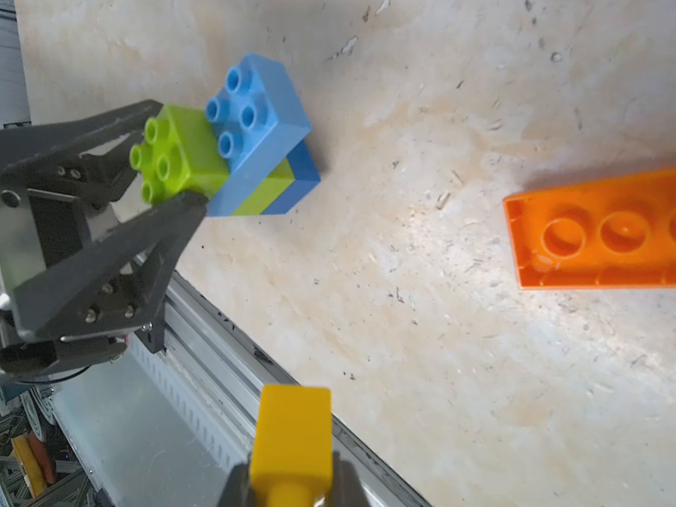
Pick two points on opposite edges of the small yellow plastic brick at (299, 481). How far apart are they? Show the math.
Actual span: about 1.5 cm
Edge pixels: (250, 480), (331, 483)
Span in pixels = sqrt((331 - 250)^2 + (483 - 480)^2) = 81 px
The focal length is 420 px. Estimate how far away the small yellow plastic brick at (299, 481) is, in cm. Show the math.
Distance = focal length * actual span / span in pixels = 420 * 1.5 / 81 = 7.8 cm
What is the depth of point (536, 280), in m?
0.15
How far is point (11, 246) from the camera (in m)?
0.17
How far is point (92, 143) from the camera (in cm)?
19.0
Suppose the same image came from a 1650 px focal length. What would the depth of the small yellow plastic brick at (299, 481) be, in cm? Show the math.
Distance = focal length * actual span / span in pixels = 1650 * 1.5 / 81 = 30.6 cm
